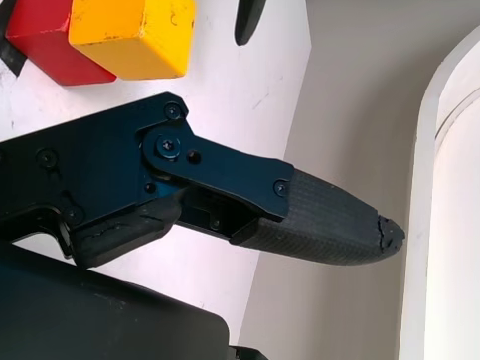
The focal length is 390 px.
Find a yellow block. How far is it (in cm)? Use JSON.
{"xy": [130, 27], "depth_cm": 19.1}
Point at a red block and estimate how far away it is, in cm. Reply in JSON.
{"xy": [40, 20], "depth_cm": 21.3}
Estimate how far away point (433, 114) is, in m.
0.813
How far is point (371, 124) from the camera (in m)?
1.048
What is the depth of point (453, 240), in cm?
88.2
